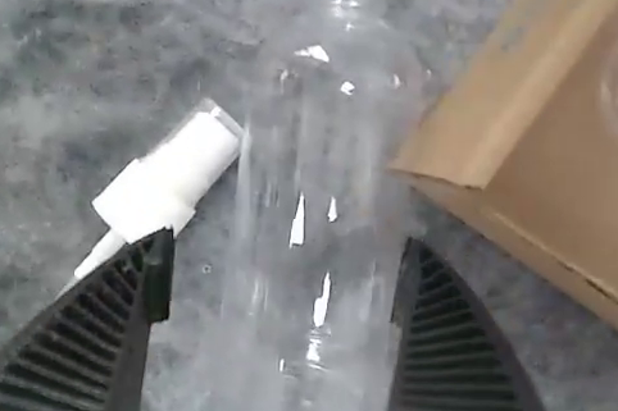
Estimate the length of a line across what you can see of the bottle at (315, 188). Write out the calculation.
True span ≈ 4.8 cm
Opposite edges: (238, 179), (406, 200)
Apparent span = √((406 - 238)² + (200 - 179)²) = 169 px
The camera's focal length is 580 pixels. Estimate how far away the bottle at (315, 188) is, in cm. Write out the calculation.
Distance = focal length × true span / apparent span = 580 × 4.8 / 169 = 16.5 cm
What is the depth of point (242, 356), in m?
0.166
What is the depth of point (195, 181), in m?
0.157
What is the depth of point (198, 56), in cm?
16.3
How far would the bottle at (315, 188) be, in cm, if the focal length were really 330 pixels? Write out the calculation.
Distance = focal length × true span / apparent span = 330 × 4.8 / 169 = 9.4 cm
